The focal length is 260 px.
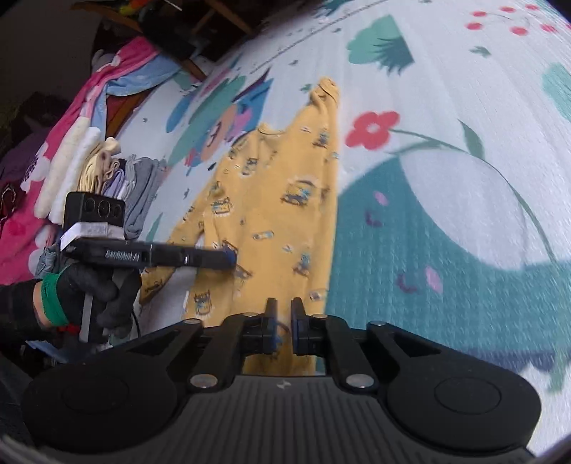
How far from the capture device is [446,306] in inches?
5.15

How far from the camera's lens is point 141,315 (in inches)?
16.50

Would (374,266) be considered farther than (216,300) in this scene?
No

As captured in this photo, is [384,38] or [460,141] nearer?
[460,141]

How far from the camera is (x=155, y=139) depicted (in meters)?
0.915

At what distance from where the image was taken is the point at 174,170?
62.8 centimetres

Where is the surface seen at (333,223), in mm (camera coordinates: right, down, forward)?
(42, -14, 212)

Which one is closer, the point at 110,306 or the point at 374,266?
the point at 374,266

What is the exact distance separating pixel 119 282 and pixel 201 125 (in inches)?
22.00

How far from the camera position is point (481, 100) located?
15.3 cm

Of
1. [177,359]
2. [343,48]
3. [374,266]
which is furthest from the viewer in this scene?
[343,48]

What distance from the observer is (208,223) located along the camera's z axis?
336 millimetres

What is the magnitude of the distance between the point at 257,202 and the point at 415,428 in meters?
0.232

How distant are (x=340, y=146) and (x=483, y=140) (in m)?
0.139

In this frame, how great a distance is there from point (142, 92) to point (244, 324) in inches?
46.54

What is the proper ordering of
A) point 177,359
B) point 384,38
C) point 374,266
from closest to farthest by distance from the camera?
point 177,359 → point 374,266 → point 384,38

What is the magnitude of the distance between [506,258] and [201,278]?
0.304 meters

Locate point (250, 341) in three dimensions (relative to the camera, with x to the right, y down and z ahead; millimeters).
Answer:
(-11, 37, 92)

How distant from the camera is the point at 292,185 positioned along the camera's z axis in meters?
0.244

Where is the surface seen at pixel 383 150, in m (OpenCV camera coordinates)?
(0.089, -0.079, 0.210)

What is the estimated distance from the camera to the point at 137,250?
0.210 m

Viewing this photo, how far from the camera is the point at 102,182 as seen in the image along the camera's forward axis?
0.568 metres

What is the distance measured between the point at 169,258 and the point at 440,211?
225mm
